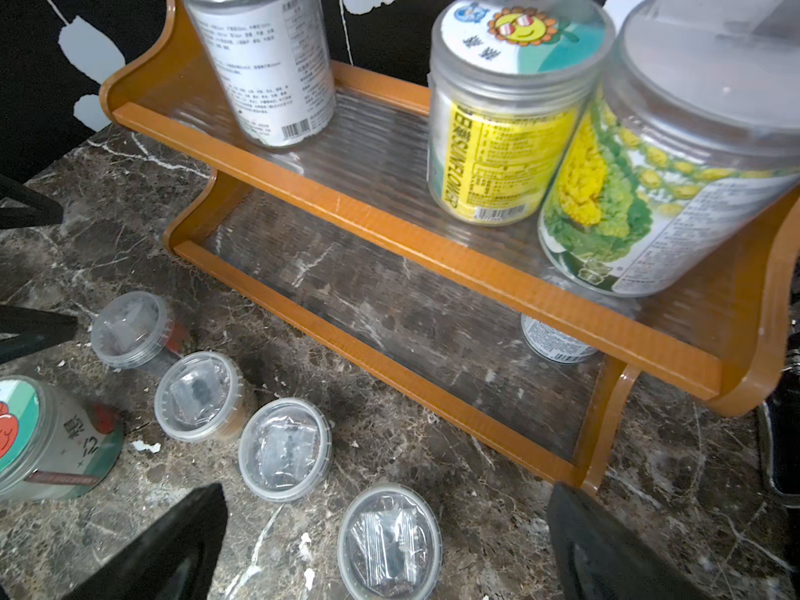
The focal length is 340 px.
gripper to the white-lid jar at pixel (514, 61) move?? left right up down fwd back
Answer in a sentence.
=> The white-lid jar at pixel (514, 61) is 5.7 cm to the right, 11.3 cm up and 11.6 cm forward.
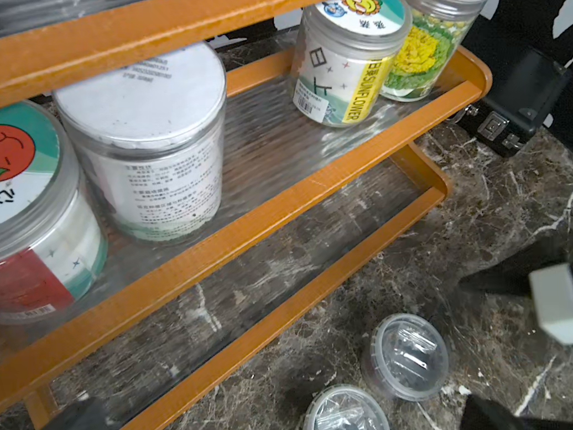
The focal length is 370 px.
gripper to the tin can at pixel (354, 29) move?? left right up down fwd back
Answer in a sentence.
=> The tin can at pixel (354, 29) is 5.0 cm to the right, 7.3 cm up and 22.3 cm forward.
